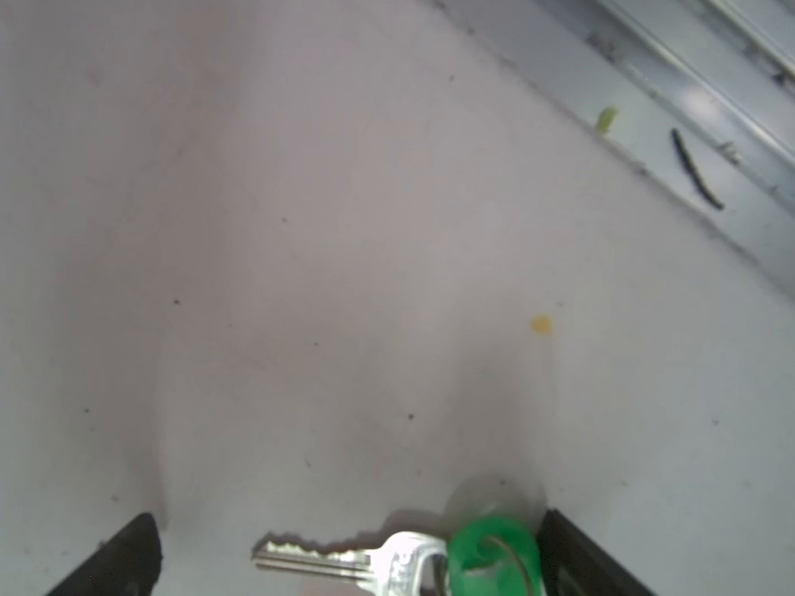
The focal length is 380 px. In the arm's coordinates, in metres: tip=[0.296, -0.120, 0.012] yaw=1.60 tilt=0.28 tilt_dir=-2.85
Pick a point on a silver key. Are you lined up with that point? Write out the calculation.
Silver key: pixel (385, 571)
Where the gripper would land: (343, 519)
Error right in the image ≈ 0.011 m
Error up in the image ≈ -0.014 m
Image right, in the arm's axes = (cos(yaw), sin(yaw)) = (cos(1.60), sin(1.60)) = (-0.029, 1.000)
Image up, in the arm's axes = (-sin(yaw), cos(yaw)) = (-1.000, -0.029)
Move = error right * image right + error up * image up = 0.011 * (-0.029, 1.000) + (-0.014) * (-1.000, -0.029) = (0.014, 0.011) m
New position = tip + move = (0.296, -0.120) + (0.014, 0.011) = (0.310, -0.109) m
Distance to move = sqrt(0.014^2 + 0.011^2) = 0.018 m
Lined up (within 0.02 m)? 0.018 < 0.02, so yes
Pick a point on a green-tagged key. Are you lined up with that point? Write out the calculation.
Green-tagged key: pixel (495, 576)
Where the gripper would land: (343, 519)
Error right in the image ≈ 0.039 m
Error up in the image ≈ -0.012 m
Image right, in the arm's axes = (cos(yaw), sin(yaw)) = (cos(1.60), sin(1.60)) = (-0.029, 1.000)
Image up, in the arm's axes = (-sin(yaw), cos(yaw)) = (-1.000, -0.029)
Move = error right * image right + error up * image up = 0.039 * (-0.029, 1.000) + (-0.012) * (-1.000, -0.029) = (0.011, 0.039) m
New position = tip + move = (0.296, -0.120) + (0.011, 0.039) = (0.307, -0.081) m
Distance to move = sqrt(0.011^2 + 0.039^2) = 0.041 m
Lined up (within 0.02 m)? 0.041 >= 0.02, so no
